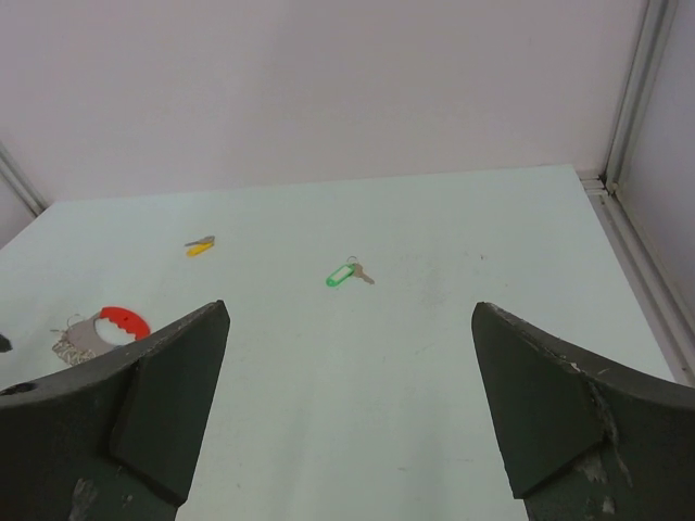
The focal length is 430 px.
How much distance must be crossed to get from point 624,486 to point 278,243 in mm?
645

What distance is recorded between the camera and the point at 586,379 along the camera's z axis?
0.08 m

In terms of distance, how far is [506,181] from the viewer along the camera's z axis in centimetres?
70.4

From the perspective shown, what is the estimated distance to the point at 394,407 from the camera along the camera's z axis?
445mm

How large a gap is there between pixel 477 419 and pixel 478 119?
1.548 ft

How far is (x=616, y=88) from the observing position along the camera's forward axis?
61.7cm

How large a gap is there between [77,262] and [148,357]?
0.79m

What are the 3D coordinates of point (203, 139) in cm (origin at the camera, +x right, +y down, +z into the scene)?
(-27.5, -22.9, 78.1)

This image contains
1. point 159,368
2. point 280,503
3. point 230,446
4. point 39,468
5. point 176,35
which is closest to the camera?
point 39,468

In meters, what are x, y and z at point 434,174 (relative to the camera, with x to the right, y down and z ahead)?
(0.146, -0.158, 0.755)

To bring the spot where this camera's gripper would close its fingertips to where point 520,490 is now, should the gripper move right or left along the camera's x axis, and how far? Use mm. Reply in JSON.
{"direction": "right", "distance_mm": 45}

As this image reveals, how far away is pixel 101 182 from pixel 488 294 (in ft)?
2.67

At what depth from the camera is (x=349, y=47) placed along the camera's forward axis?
0.64 meters

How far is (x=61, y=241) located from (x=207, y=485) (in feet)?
2.08

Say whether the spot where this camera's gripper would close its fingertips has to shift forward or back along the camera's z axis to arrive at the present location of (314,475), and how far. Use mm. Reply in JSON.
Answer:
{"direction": "forward", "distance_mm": 258}

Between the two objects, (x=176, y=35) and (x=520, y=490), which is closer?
(x=520, y=490)

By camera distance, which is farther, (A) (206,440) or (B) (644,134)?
(B) (644,134)

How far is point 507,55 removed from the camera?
0.61 m

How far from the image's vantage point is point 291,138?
752 mm

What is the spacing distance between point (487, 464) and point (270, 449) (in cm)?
21.3

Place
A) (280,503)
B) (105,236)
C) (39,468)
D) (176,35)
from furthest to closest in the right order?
(105,236) > (176,35) > (280,503) > (39,468)

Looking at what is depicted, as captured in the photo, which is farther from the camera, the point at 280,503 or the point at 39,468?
the point at 280,503

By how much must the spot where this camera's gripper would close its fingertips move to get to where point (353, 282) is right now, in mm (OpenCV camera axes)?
(3, 10, 443)

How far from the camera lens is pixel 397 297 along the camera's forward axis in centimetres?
55.8

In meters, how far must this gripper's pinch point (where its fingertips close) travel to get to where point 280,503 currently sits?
0.33

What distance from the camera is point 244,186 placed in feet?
2.75

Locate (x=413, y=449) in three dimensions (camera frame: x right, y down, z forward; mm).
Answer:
(59, 181, 409)
